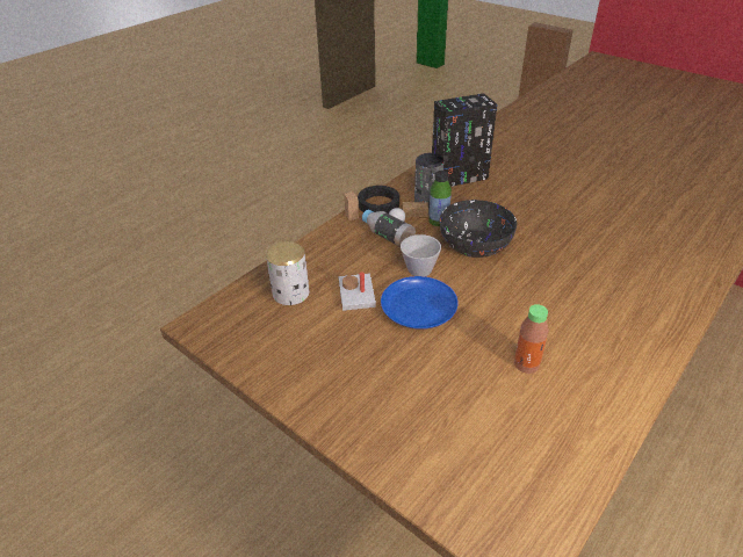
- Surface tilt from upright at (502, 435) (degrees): 90 deg
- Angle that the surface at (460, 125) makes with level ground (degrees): 90 deg
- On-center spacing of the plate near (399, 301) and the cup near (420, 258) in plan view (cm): 12cm
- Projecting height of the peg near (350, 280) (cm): 1cm
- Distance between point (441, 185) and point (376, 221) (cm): 17cm
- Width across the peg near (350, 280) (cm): 3cm
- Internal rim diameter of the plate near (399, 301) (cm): 15cm
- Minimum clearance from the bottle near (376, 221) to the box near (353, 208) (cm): 3cm
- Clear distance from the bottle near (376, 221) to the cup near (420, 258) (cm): 4cm
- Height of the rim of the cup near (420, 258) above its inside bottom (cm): 6cm
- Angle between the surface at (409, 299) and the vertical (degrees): 90 deg
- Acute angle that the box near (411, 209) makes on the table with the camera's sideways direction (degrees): 2 deg
